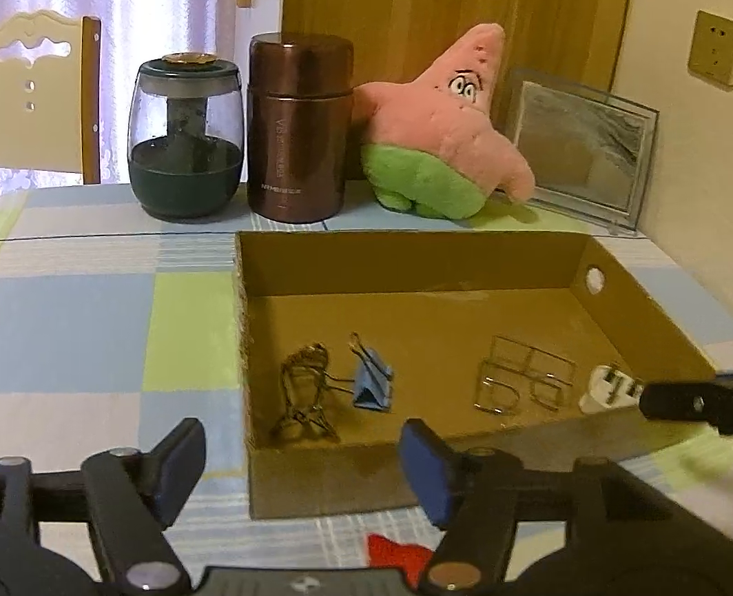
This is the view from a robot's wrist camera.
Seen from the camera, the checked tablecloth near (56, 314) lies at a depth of 14.2 in.
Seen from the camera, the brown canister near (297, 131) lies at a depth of 19.5 in.
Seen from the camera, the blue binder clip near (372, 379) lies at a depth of 13.4 in.
